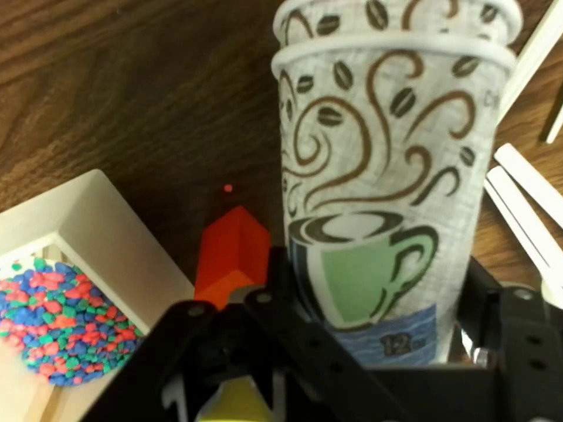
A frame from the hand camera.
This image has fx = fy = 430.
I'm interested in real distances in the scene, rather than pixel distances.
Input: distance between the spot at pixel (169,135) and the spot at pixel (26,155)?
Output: about 7.5 cm
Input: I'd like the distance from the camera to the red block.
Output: about 20.8 cm
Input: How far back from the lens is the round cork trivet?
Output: no round cork trivet in this image
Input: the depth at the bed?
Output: not visible
